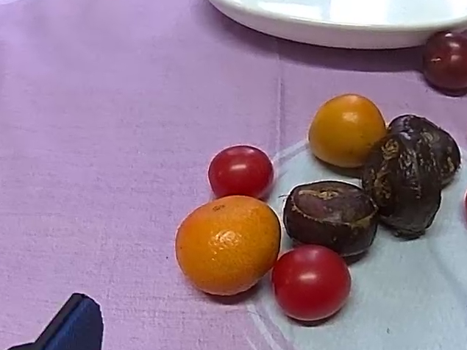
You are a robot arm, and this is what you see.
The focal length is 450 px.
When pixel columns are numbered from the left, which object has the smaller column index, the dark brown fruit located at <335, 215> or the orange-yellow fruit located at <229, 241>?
the orange-yellow fruit

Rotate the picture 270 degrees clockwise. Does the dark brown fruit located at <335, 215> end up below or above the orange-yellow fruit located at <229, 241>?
above

